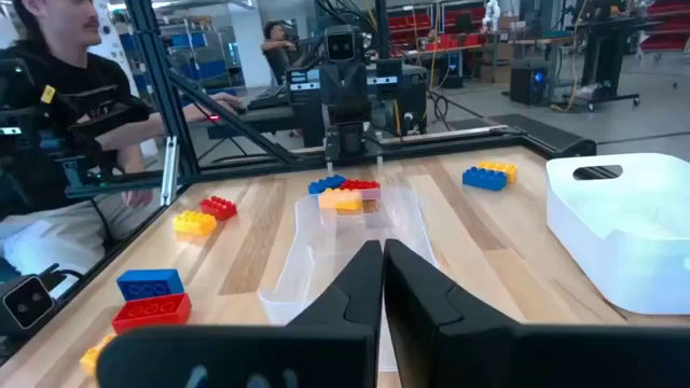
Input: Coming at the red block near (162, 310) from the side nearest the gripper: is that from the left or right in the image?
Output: right
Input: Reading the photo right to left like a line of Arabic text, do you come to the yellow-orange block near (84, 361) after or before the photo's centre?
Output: after
